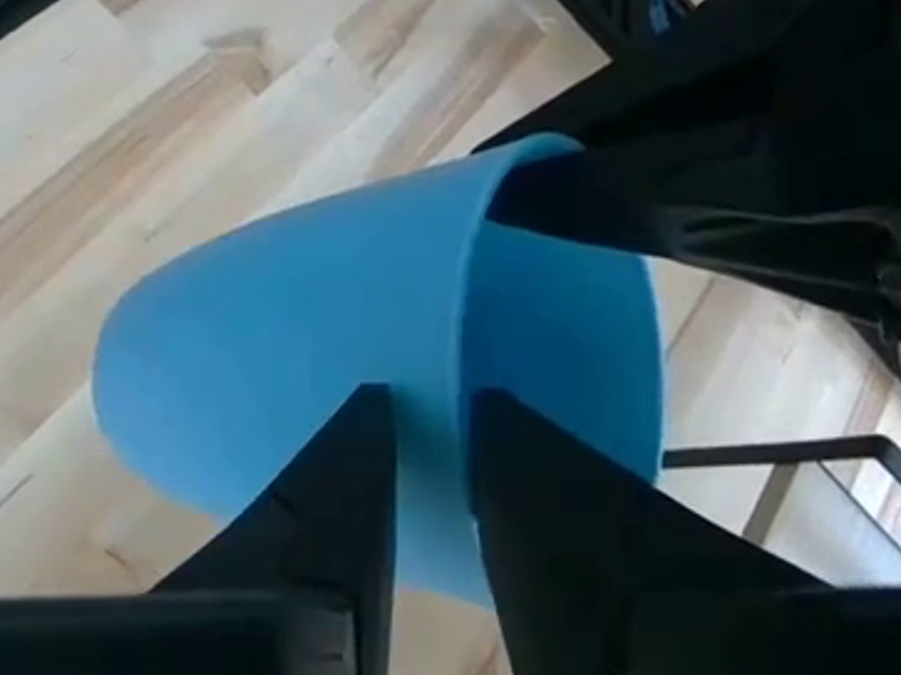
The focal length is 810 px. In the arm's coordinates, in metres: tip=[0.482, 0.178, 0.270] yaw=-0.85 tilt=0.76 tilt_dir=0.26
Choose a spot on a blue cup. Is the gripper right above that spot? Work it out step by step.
Blue cup: at (381, 289)
Spot straight below the gripper: (452, 420)
Offset right in the picture: about -0.009 m
Offset up in the picture: about 0.019 m
Picture right, in the arm's axes = (cos(yaw), sin(yaw)) = (cos(-0.85), sin(-0.85)) = (0.660, -0.751)
Picture up, in the arm's axes = (-sin(yaw), cos(yaw)) = (0.751, 0.660)
Move = offset right * picture right + offset up * picture up = -0.009 * (0.660, -0.751) + 0.019 * (0.751, 0.660) = (0.008, 0.019) m
New position = tip + move = (0.482, 0.178) + (0.008, 0.019) = (0.490, 0.197) m
Length of the move = sqrt(0.008^2 + 0.019^2) = 0.021 m
Lined up (within 0.02 m)? 0.021 >= 0.02, so no
